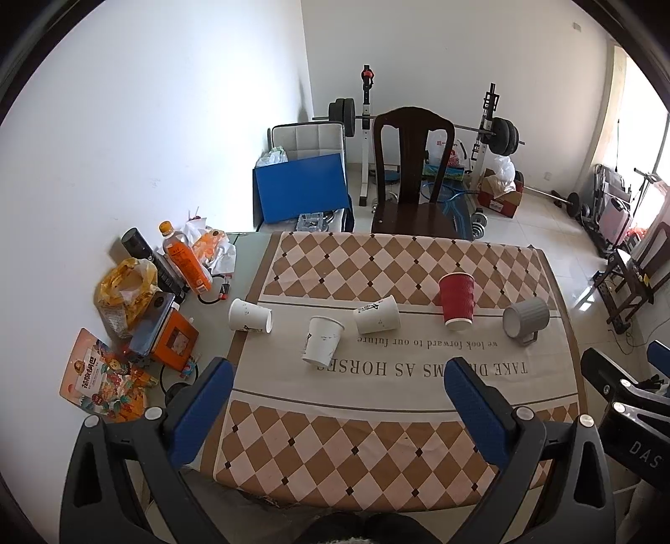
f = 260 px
[request] 110 cm — is the orange bottle at (184, 262) closer than that to the camera?
[reply] Yes
[request] 26 cm — is the yellow bag at (124, 289) closer than that to the camera?
[reply] No
[request] 100 cm — is the orange box at (174, 341) closer than that to the camera?
[reply] Yes
[request] 40 cm — is the spot at pixel (401, 363) closer than that to the camera?
[reply] No
[request] 30 cm — is the red ribbed paper cup at (457, 301) closer than that to the camera?
[reply] No
[request] 93 cm — is the grey mug at (526, 319) closer than that to the camera?
[reply] Yes
[request] Tell me how far into the scene the spot at pixel (266, 401) sits, measured from the camera. Use cm. No need to be exact.
[reply] Roughly 48 cm from the viewpoint.
[request] Tell me: the dark wooden chair at (413, 176) or the checked cloth at (377, 435), which is nearer the camera?
[reply] It's the checked cloth.
